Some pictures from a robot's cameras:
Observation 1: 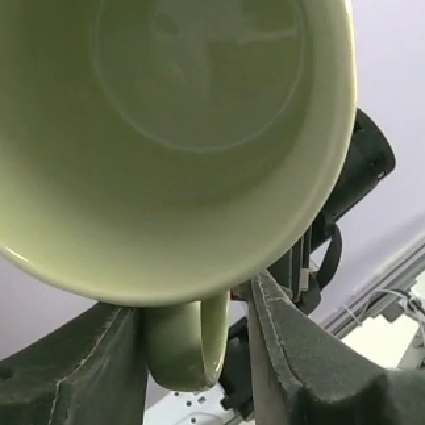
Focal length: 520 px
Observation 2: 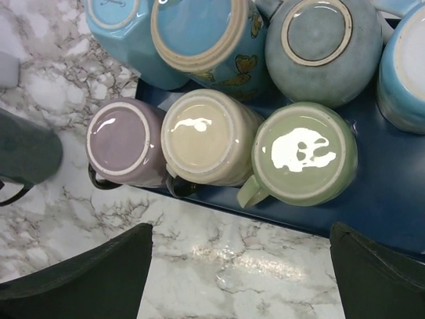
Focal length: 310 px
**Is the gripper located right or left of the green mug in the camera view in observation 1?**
Right.

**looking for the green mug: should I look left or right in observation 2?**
Right.

